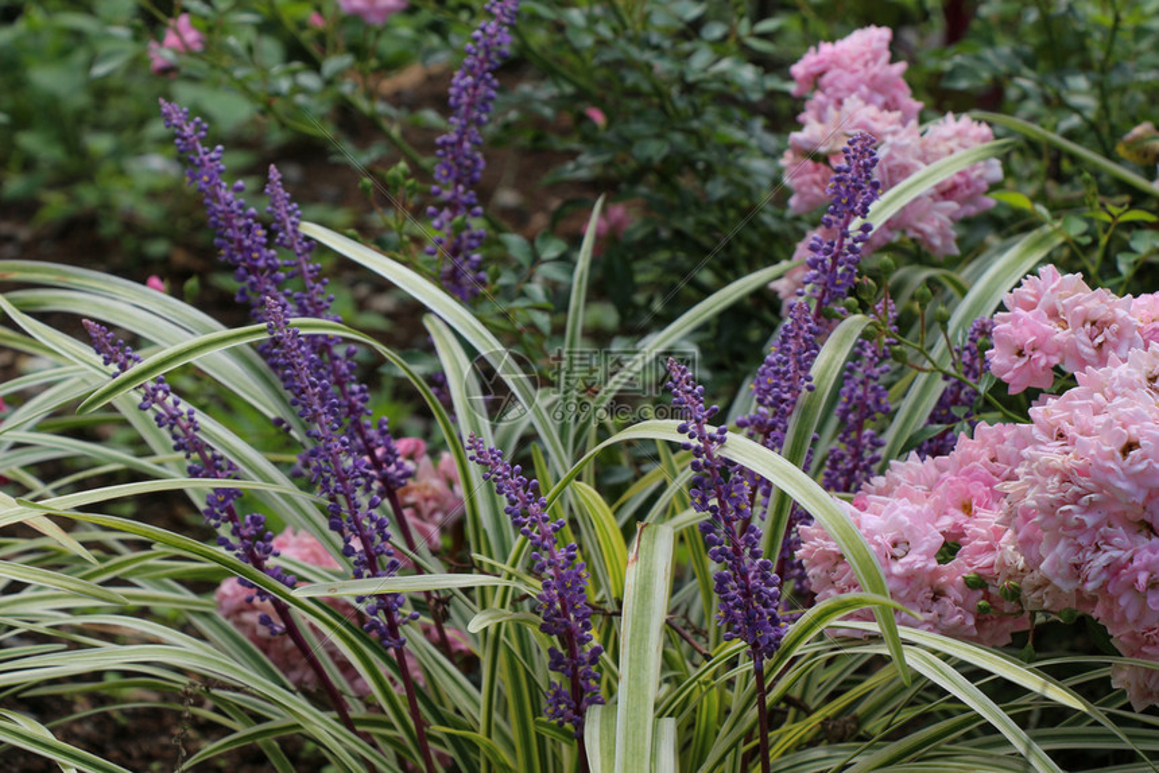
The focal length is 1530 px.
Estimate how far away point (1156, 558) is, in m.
0.59
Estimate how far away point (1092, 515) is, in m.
0.60
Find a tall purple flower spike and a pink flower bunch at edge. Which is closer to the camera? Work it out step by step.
Tall purple flower spike: at (816, 294), depth: about 70.5 cm
Pink flower bunch at edge: at (898, 135), depth: about 80.7 cm
Compare the depths: 70.5 < 80.7
Closer to the camera: tall purple flower spike
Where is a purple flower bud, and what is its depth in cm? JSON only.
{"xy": [553, 591], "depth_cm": 61.8}
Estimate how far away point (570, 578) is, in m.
0.62
